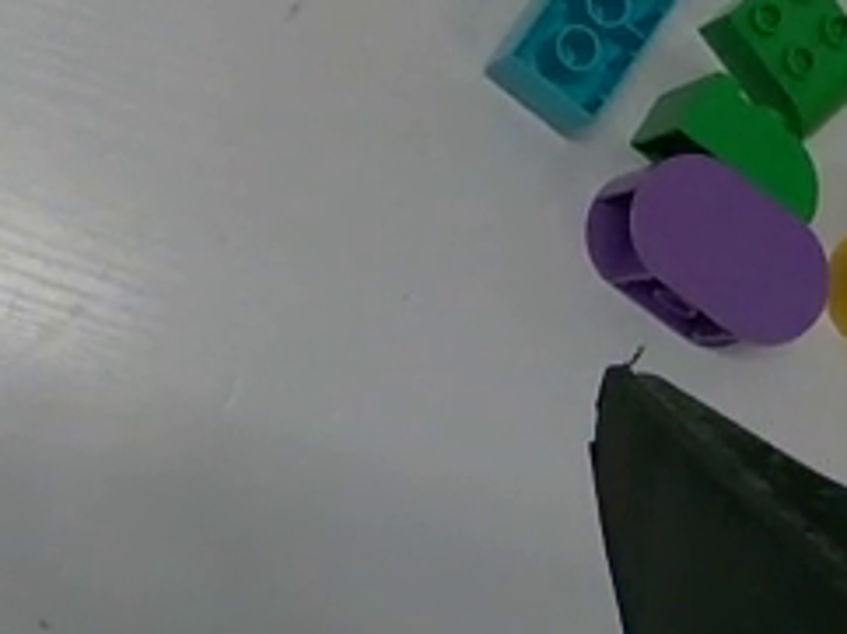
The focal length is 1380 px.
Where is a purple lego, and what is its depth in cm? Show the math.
Location: (684, 232)
Edges: (616, 183), (806, 326)
Size in pixels = √((806 − 616)² + (326 − 183)²) = 238 px
True size ≈ 6.5 cm
Distance = focal length × true size / size in pixels = 1380 × 6.5 / 238 = 37.7 cm
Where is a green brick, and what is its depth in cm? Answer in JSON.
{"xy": [785, 40], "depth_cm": 39.9}
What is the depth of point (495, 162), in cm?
39.8
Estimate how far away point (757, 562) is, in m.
0.098
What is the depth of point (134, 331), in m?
0.374
